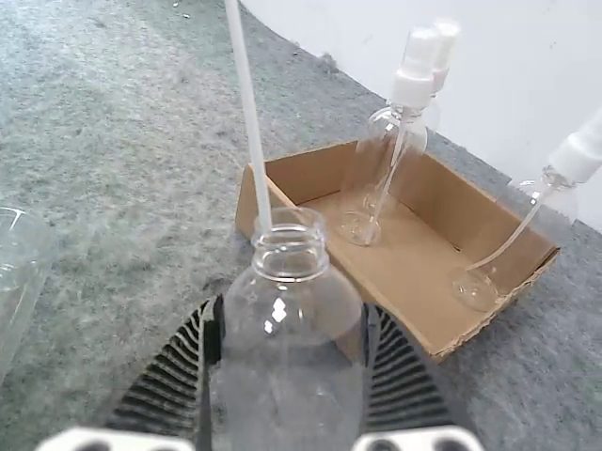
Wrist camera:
In camera coordinates, the spot at <371, 178> has a depth of 0.355 m.
Measured in 3D, the distance from the spot at <449, 332> to the spot at <28, 136> is 0.384 m.
A string stretched from the spot at <134, 181> to the spot at <371, 178> would measure 0.200 m.
The camera is separated from the spot at <438, 195> by 0.393 m.
The distance of the spot at <522, 119> from the spot at <438, 195> is about 0.209 m.
The distance between the lens and the spot at <522, 119> is 0.514 m.
From the camera's viewpoint, the closer of the spot at <36, 17> and the spot at <134, 181> is the spot at <134, 181>.
